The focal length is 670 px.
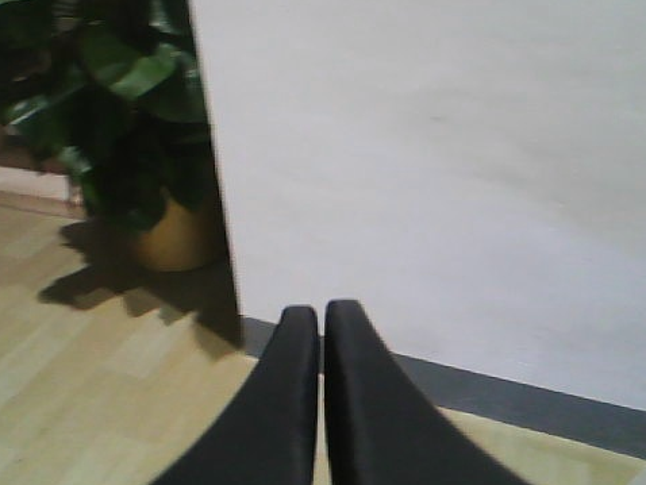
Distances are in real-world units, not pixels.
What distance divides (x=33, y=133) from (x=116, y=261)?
1.925 feet

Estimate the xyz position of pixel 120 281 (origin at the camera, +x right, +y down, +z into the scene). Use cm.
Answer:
(-54.7, 10.5, 183.4)

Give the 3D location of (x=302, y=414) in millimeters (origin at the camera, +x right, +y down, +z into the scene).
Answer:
(-3, 21, 84)

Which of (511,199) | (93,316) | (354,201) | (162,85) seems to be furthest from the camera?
(93,316)

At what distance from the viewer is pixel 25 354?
161.2 centimetres

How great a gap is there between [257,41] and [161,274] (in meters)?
0.904

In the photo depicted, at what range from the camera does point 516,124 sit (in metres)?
1.008

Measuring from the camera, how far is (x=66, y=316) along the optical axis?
1721 mm

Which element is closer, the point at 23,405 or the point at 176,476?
the point at 176,476

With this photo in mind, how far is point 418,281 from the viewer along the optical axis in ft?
4.033

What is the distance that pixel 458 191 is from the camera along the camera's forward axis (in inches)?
43.39

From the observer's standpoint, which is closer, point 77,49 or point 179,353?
point 77,49

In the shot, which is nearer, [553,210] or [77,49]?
[553,210]

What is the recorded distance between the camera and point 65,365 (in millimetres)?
1569

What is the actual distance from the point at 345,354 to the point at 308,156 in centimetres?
110.7

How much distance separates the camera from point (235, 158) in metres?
1.273

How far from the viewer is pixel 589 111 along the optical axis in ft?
3.144

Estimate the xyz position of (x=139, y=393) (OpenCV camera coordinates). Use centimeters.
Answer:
(-39.2, 32.3, 147.5)

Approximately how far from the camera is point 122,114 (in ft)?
4.812

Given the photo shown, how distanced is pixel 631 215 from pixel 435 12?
0.422 m

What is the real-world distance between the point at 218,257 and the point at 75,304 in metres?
0.386

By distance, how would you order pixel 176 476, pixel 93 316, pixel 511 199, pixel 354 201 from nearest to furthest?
pixel 176 476, pixel 511 199, pixel 354 201, pixel 93 316

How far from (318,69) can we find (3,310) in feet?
3.780
